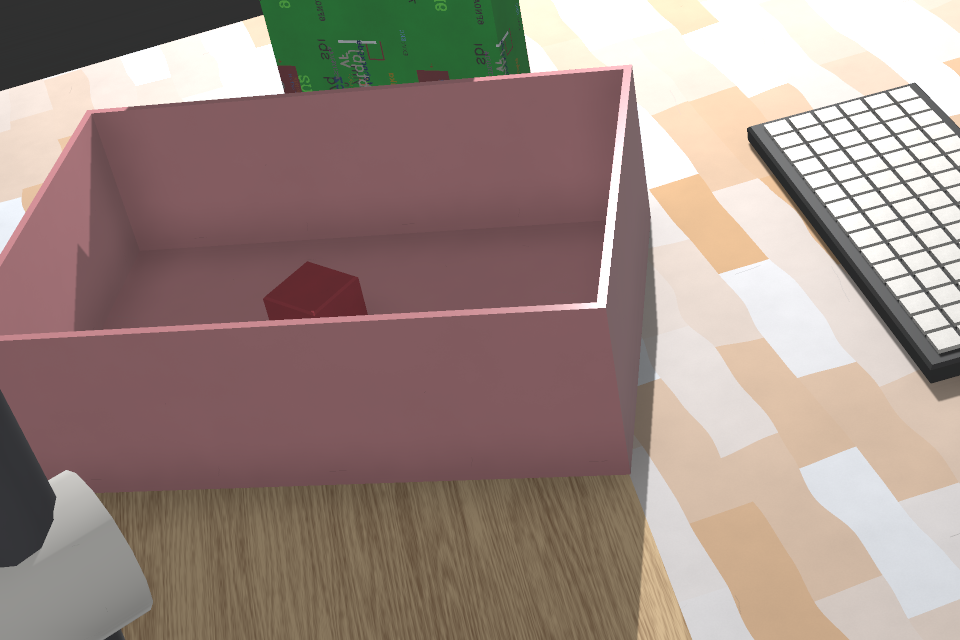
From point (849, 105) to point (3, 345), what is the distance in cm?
61.3

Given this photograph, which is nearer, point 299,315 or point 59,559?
point 59,559

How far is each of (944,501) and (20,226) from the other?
580 mm

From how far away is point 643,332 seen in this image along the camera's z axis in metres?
1.046

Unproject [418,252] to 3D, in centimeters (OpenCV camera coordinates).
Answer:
(-4.3, -4.7, 115.2)

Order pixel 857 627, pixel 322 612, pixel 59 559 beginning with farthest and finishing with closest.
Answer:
pixel 322 612 > pixel 857 627 > pixel 59 559

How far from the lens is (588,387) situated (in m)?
0.907

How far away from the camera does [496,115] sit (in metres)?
1.105

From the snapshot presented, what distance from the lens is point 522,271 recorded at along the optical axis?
1114mm

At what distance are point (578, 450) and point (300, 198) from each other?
334 mm

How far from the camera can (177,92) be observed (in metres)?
1.413

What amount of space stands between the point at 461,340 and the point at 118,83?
26.14 inches

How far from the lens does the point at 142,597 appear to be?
75.2cm

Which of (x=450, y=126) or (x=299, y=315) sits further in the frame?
(x=450, y=126)

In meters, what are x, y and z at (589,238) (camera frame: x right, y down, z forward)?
(0.075, -0.056, 1.132)

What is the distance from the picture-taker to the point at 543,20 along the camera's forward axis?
1.408 m

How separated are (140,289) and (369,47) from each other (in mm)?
255

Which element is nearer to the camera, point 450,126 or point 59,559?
point 59,559

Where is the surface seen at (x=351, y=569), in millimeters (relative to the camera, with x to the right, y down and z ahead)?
(-71, 139, 919)

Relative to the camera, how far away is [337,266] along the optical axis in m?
1.155

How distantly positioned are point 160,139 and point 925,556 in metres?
0.594

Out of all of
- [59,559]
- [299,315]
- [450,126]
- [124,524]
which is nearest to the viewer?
[59,559]

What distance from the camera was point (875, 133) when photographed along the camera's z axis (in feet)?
3.781
